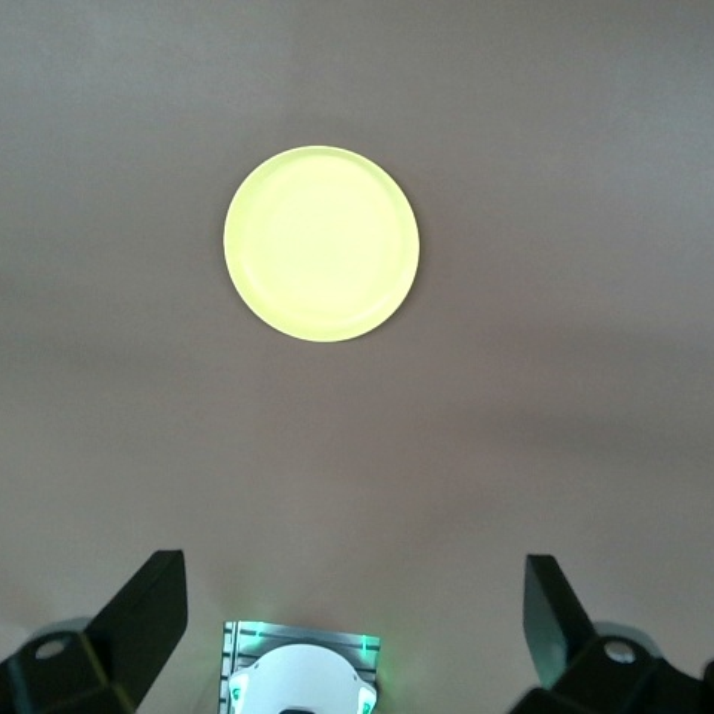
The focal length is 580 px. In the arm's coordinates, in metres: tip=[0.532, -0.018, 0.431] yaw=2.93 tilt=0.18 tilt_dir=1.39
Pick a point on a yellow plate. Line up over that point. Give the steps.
Yellow plate: at (322, 234)
Going straight down, the gripper lands at: (380, 292)
Offset right in the picture ≈ -0.056 m
Offset up in the picture ≈ 0.057 m
Picture right, in the arm's axes = (cos(yaw), sin(yaw)) = (cos(2.93), sin(2.93)) = (-0.978, 0.210)
Picture up, in the arm's axes = (-sin(yaw), cos(yaw)) = (-0.210, -0.978)
Move = offset right * picture right + offset up * picture up = -0.056 * (-0.978, 0.210) + 0.057 * (-0.210, -0.978) = (0.043, -0.068) m
New position = tip + move = (0.532, -0.018) + (0.043, -0.068) = (0.575, -0.086) m
Distance to move = sqrt(0.043^2 + (-0.068)^2) = 0.080 m
Lined up already (within 0.02 m)? 0.080 >= 0.02, so no
